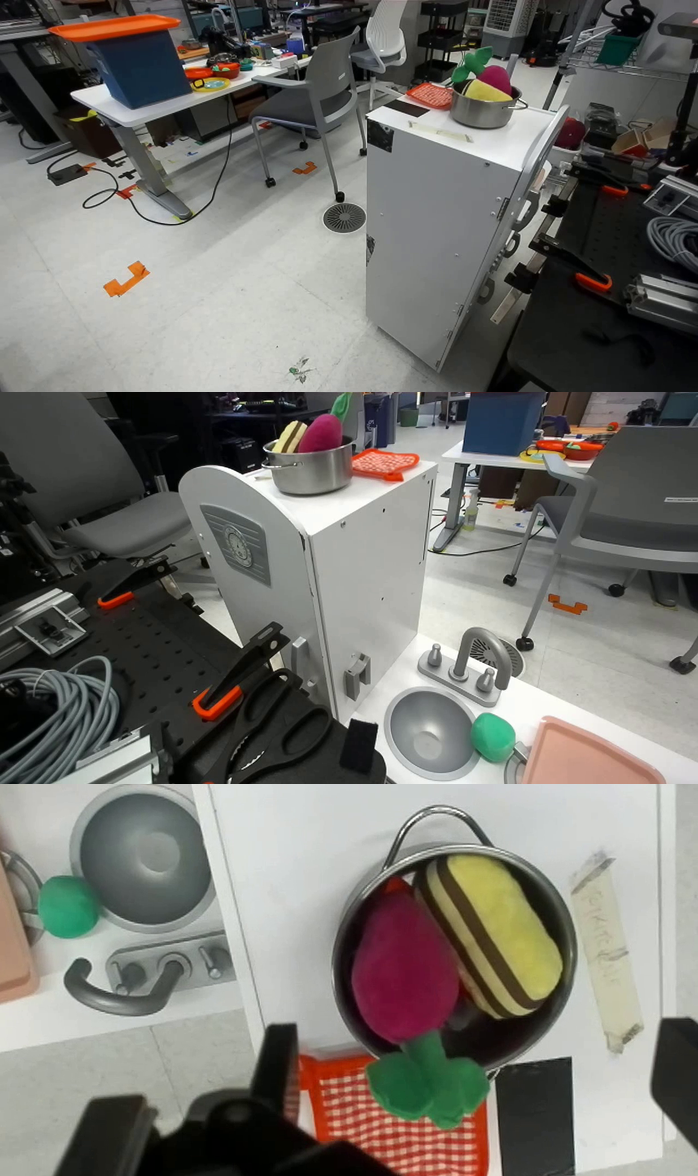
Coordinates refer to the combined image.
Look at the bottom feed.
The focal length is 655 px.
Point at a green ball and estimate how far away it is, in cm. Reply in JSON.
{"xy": [67, 906], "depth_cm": 68.4}
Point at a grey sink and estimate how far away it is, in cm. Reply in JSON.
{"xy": [145, 852], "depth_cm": 75.7}
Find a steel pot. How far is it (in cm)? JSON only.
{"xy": [496, 1039], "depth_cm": 33.8}
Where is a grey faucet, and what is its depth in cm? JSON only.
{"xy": [124, 1001], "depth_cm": 60.5}
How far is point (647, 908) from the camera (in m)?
0.370
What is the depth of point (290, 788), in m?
0.345
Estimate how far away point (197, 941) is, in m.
0.728
